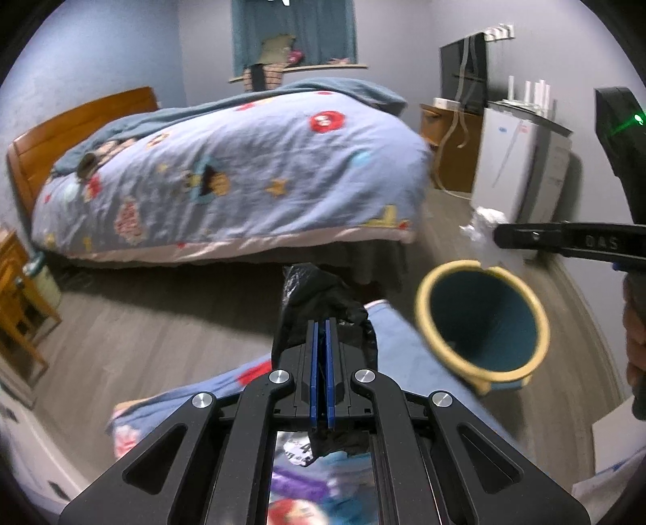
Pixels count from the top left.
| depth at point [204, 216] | 555 millimeters |
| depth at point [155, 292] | 789 millimeters |
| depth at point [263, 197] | 506 millimeters |
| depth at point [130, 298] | 770 millimeters |
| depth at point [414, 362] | 321 millimeters |
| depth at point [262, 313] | 713 millimeters |
